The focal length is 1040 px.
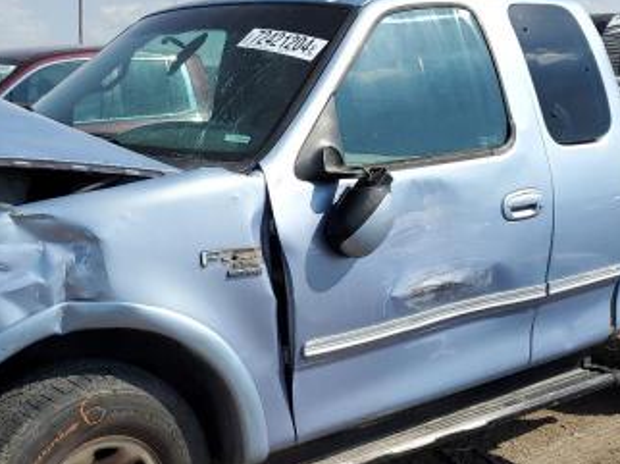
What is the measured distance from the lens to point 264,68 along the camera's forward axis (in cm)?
384

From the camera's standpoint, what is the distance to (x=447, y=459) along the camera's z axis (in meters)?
4.77

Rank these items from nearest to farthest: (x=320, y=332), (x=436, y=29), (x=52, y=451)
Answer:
(x=52, y=451)
(x=320, y=332)
(x=436, y=29)

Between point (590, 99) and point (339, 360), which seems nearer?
point (339, 360)

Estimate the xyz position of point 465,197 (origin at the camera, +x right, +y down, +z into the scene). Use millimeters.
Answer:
(566, -125, 3882)

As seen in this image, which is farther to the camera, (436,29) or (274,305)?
(436,29)

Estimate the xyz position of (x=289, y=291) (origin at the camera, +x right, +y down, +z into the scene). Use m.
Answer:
(-0.07, 0.19, 3.35)

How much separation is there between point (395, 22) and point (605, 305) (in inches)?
66.2

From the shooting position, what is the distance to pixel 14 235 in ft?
9.32

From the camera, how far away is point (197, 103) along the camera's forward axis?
12.9 feet

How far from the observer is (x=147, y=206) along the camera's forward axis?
3.06 metres

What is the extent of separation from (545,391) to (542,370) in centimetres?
28

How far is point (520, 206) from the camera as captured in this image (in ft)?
13.5

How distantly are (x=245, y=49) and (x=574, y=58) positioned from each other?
1599 millimetres

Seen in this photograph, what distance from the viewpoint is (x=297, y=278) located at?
3357 mm

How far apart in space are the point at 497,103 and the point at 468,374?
1081mm

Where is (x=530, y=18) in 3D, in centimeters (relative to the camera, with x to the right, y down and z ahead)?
(93, -90, 455)

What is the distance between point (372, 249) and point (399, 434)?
2.54 feet

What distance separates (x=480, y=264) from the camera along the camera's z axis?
13.0 ft

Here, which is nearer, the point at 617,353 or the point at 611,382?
the point at 611,382

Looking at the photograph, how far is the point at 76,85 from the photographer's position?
4512 millimetres

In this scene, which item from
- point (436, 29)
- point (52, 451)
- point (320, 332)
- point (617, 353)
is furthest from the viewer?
point (617, 353)

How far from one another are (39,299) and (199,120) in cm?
119
